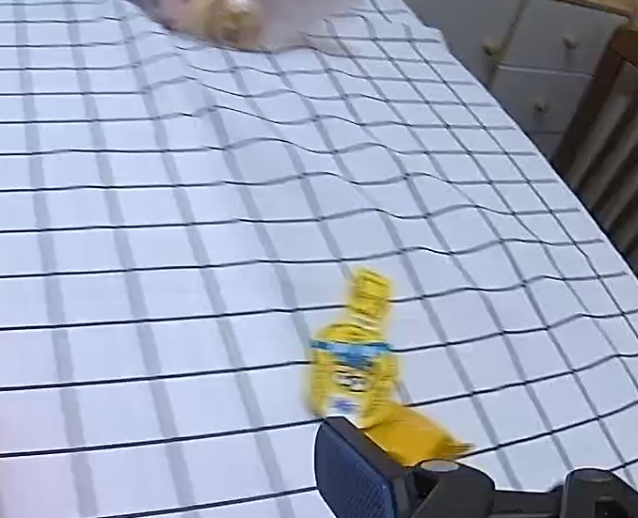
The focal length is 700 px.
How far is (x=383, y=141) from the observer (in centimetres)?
58.4

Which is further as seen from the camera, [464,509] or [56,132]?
[56,132]

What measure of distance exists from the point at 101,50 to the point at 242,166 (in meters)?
0.18

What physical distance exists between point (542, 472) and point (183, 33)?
472 mm

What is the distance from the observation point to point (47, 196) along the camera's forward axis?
16.71 inches

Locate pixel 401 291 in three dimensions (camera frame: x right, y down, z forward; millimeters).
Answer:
(55, 21, 463)

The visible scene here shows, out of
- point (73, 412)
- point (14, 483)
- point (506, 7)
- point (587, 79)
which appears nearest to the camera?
point (14, 483)

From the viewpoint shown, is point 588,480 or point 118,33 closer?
point 588,480

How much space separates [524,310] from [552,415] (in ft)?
0.28

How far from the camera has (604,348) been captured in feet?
1.58

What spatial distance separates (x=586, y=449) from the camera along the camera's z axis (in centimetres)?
41.7

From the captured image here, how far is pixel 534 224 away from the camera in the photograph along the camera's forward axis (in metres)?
0.57

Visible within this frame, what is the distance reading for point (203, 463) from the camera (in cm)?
33.3

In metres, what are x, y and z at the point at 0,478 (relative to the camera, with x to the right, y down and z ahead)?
(-0.143, 0.103, 0.289)

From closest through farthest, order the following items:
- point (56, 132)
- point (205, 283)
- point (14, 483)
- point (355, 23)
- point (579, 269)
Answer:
point (14, 483), point (205, 283), point (56, 132), point (579, 269), point (355, 23)

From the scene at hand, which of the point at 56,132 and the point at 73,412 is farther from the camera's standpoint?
the point at 56,132

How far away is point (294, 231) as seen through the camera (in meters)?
0.47

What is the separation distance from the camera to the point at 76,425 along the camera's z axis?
1.059 feet

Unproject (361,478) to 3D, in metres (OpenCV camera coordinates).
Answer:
(0.009, 0.039, 0.122)

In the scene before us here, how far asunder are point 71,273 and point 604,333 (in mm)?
381

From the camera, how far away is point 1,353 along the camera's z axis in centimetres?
33.5

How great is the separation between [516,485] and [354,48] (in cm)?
46.9

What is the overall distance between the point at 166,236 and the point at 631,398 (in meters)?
0.34
